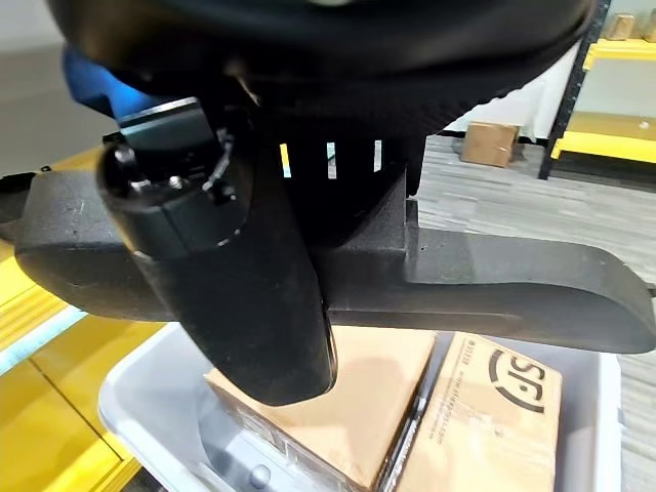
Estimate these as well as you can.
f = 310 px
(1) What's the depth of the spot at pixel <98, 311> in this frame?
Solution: around 4 inches
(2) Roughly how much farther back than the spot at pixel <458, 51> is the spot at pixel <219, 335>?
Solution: around 1 inch
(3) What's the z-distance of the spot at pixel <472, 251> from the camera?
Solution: around 3 inches
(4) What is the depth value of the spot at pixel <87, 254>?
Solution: around 3 inches
